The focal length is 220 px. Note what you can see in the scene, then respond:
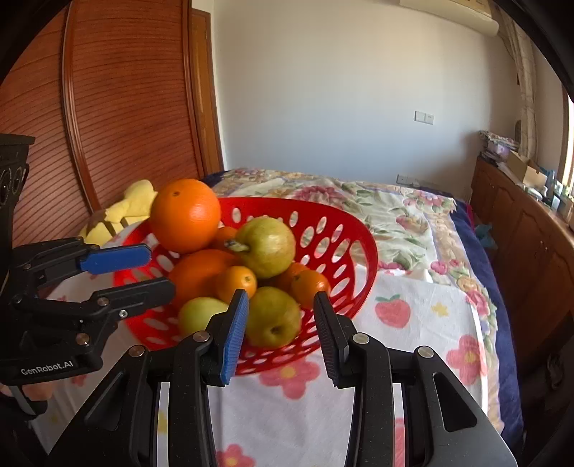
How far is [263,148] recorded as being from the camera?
2.062 m

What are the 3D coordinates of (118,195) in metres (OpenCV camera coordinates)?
(-0.684, -0.179, 0.733)

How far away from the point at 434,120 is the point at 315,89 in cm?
104.9

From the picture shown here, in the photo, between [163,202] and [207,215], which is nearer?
[163,202]

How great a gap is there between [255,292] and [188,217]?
92mm

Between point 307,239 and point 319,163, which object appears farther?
point 319,163

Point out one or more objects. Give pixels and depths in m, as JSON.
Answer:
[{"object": "floral bedspread", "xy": [394, 216], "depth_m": 0.916}, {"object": "wooden wardrobe", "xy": [107, 125], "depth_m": 0.590}, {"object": "yellow-green pear", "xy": [266, 246], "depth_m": 0.188}, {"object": "yellow plush toy", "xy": [126, 212], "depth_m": 0.580}, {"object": "red perforated basket", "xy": [323, 216], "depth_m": 0.254}, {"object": "large orange", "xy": [184, 216], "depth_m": 0.191}]

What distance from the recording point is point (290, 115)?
176.3cm

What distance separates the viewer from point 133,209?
59.6 cm

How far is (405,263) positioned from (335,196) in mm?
522

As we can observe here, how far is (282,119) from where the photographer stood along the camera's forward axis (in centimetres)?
181.6

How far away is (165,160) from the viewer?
951 mm

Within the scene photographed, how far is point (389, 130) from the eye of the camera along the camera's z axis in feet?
5.031

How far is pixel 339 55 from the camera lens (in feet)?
4.221

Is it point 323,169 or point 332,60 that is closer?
point 332,60

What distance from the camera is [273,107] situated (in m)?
1.772

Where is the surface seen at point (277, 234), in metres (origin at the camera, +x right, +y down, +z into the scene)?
(-0.003, -0.003, 0.195)

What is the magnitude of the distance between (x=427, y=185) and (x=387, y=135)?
0.589 m
